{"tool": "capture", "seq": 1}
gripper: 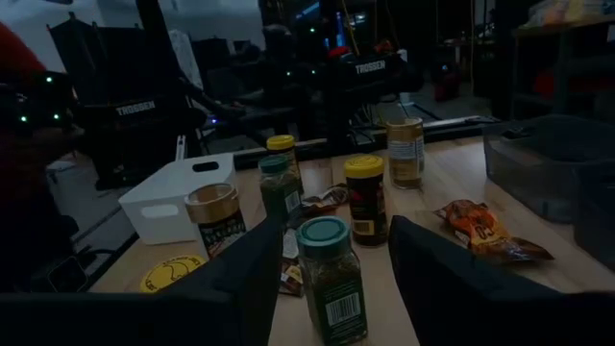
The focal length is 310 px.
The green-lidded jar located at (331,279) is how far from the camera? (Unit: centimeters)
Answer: ~23.5 centimetres.
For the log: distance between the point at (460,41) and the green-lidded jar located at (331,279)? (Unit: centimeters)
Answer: ~481.5 centimetres.
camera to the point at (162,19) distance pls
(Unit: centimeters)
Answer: ~69.4 centimetres.
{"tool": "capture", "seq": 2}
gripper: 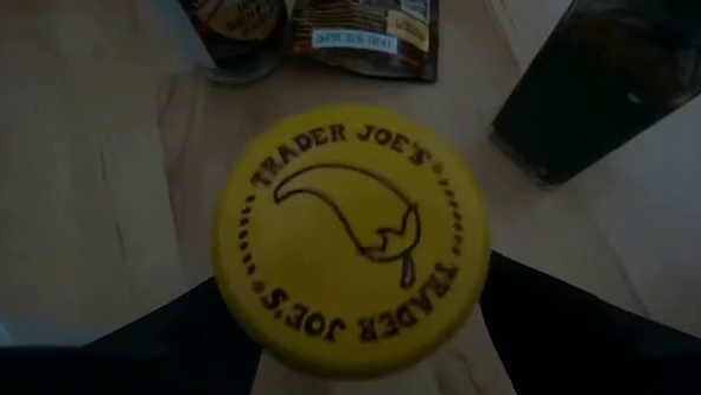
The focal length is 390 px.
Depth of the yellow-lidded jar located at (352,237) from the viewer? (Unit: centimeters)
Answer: ~6.3 centimetres.
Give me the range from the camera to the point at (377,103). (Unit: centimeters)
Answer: ~19.5 centimetres.
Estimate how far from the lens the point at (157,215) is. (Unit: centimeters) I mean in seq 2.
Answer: ~18.0 centimetres.
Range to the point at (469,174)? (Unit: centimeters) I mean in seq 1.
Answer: ~53.8 centimetres.
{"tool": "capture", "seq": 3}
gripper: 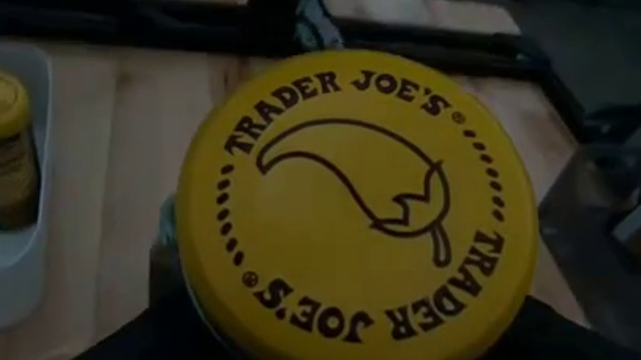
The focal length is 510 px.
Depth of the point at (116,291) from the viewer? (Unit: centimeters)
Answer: ~35.5 centimetres.
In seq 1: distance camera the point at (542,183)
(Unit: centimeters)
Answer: ~38.4 centimetres.
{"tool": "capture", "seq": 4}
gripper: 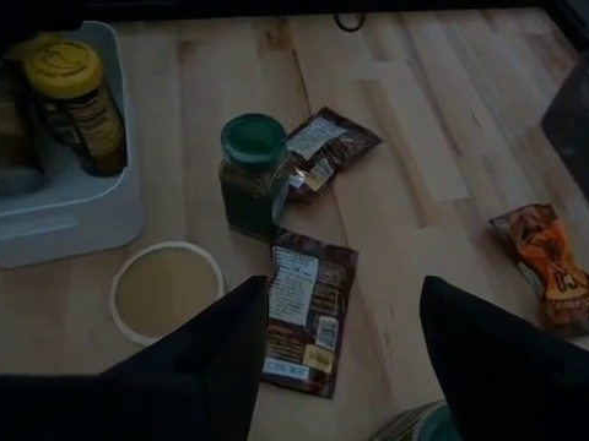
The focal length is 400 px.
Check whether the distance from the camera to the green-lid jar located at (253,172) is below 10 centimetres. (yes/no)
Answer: No.
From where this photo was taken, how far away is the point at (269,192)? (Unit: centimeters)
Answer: ~29.2 centimetres.
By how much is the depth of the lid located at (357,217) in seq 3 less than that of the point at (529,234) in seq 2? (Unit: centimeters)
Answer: 10.5 centimetres.
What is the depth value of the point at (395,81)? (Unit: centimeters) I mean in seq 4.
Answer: ~47.0 centimetres.
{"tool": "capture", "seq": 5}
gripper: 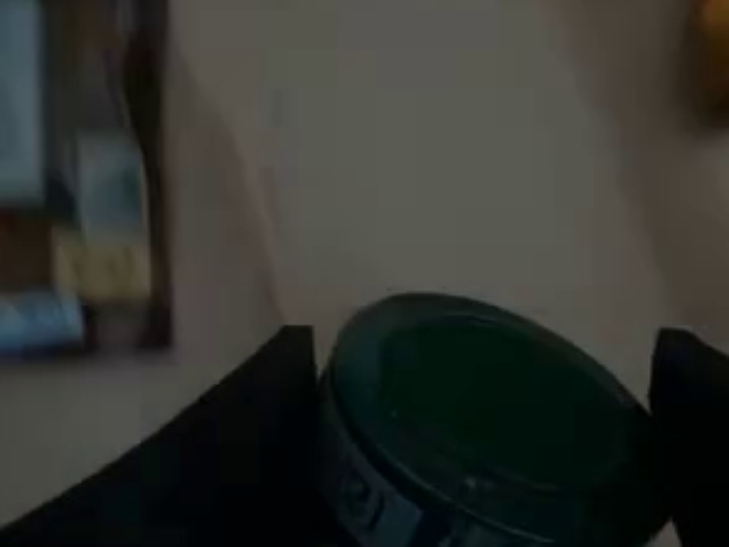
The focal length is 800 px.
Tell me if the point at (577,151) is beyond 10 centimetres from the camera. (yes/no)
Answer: Yes.
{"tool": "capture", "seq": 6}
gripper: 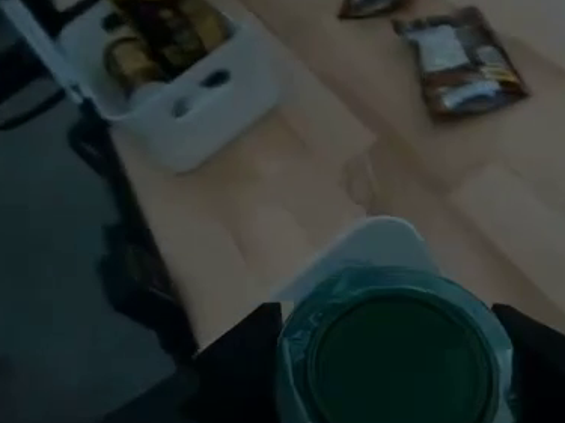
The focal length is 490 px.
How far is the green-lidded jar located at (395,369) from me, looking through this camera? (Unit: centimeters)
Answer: ~8.3 centimetres.
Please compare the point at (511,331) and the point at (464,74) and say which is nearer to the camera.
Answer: The point at (511,331).
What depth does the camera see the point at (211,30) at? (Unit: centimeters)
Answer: ~46.4 centimetres.
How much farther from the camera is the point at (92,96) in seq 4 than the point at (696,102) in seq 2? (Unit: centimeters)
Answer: 11.0 centimetres.
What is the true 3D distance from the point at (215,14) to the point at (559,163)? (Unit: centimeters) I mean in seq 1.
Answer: ~393.3 centimetres.
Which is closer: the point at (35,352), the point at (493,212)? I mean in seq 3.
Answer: The point at (493,212).
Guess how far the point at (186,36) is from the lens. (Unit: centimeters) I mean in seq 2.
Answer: ~16.5 centimetres.
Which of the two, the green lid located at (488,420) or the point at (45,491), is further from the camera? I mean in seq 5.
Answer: The point at (45,491).
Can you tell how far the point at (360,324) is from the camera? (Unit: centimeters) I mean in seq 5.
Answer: ~10.3 centimetres.
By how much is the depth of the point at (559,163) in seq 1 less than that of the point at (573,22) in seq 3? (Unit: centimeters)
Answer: 262.0 centimetres.
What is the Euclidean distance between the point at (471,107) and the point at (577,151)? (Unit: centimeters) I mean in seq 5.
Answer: ~3.5 centimetres.
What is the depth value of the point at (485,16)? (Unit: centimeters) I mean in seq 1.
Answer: ~380.6 centimetres.
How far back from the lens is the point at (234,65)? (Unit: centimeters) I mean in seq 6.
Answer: ~40.6 centimetres.
